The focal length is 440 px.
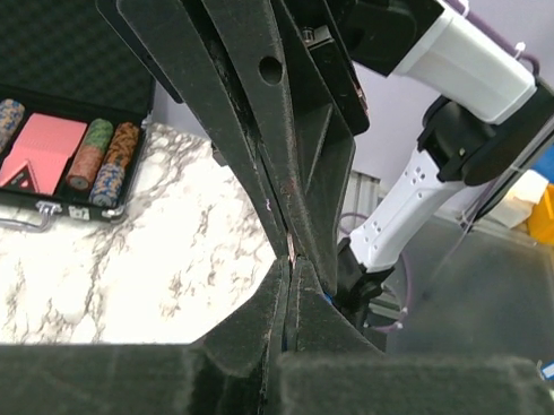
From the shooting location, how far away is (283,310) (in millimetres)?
100

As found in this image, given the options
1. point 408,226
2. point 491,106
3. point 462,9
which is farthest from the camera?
point 408,226

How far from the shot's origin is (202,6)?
0.157m

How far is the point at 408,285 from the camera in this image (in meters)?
0.800

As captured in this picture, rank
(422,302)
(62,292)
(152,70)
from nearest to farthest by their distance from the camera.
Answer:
1. (152,70)
2. (62,292)
3. (422,302)

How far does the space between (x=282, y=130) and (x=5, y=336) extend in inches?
23.57

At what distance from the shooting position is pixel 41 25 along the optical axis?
762 millimetres

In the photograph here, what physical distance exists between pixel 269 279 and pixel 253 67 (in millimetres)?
75

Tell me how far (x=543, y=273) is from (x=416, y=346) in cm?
39.5

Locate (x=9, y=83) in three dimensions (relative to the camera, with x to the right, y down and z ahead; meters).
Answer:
(-0.464, -0.216, 0.808)

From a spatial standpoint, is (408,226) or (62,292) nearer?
(408,226)

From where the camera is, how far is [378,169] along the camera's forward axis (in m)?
0.931

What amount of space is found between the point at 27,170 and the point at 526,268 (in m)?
0.961

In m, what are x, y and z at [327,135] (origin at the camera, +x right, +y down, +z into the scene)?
(0.023, -0.032, 0.198)

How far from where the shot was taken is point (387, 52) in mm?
279

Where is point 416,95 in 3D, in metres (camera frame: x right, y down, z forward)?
(0.252, -0.202, 0.782)

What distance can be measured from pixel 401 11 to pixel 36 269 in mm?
619

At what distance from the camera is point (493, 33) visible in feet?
1.176

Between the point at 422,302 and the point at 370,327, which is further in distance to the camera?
the point at 422,302

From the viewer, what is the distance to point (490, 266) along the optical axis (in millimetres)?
879

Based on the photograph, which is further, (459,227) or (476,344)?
(459,227)

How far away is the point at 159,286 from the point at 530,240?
802 millimetres

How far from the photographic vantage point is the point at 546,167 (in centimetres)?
101.8
